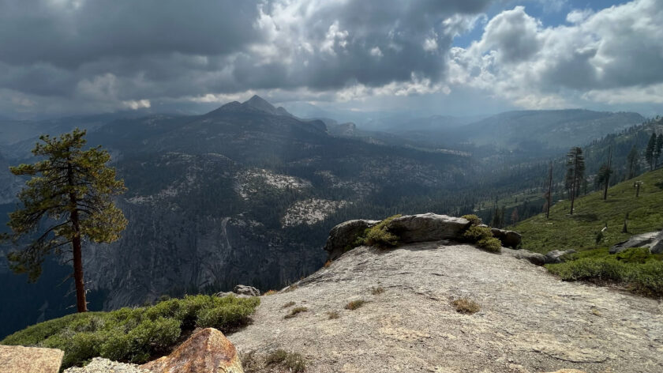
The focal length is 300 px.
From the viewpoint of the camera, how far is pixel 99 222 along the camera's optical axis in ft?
68.1

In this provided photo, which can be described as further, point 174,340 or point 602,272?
point 602,272

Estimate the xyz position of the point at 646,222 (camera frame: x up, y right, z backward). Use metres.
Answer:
(-7.16, 62.89, -66.35)

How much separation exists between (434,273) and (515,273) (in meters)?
4.13

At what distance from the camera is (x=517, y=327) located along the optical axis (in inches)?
410

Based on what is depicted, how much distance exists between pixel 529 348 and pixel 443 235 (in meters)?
15.8

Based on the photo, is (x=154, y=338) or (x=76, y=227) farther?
(x=76, y=227)

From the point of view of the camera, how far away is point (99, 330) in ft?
39.1

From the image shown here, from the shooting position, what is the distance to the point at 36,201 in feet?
61.9

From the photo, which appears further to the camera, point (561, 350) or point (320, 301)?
point (320, 301)

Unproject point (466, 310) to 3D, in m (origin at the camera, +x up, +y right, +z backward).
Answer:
(-4.68, 5.02, -12.00)

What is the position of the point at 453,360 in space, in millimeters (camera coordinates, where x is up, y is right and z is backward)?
(-4703, 3238, -8623)

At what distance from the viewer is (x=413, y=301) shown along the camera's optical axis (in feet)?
43.9

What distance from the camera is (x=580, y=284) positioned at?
47.6ft

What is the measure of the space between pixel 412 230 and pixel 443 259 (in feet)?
17.5

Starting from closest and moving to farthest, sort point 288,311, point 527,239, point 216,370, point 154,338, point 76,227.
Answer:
1. point 216,370
2. point 154,338
3. point 288,311
4. point 76,227
5. point 527,239

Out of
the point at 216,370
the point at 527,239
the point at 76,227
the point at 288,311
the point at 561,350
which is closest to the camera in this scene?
the point at 216,370

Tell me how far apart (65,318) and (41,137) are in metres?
11.0

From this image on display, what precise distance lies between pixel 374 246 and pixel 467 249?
672cm

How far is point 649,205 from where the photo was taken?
257ft

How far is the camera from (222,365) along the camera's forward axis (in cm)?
619

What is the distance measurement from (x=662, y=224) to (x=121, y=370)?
86508mm

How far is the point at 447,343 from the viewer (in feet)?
31.4
